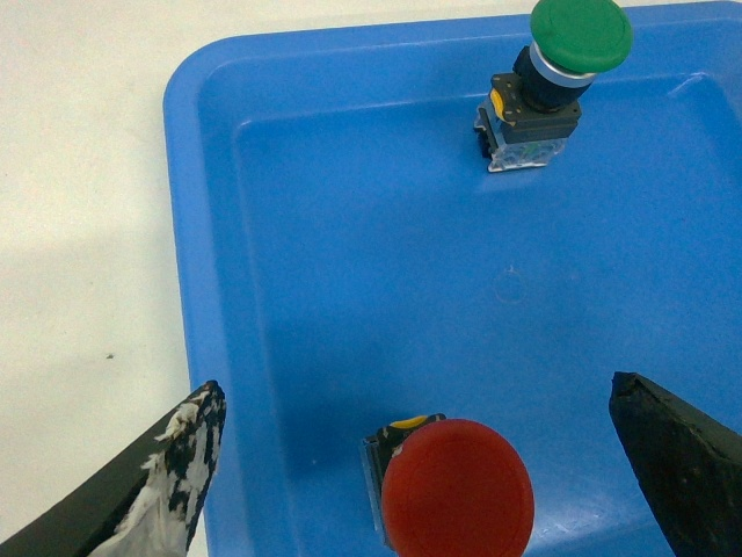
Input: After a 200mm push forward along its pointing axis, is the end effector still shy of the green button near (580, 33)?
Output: Nope.
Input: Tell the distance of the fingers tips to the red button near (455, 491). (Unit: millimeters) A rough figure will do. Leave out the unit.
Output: 29
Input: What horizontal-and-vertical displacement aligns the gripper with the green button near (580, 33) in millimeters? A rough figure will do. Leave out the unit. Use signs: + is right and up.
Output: 65, 67
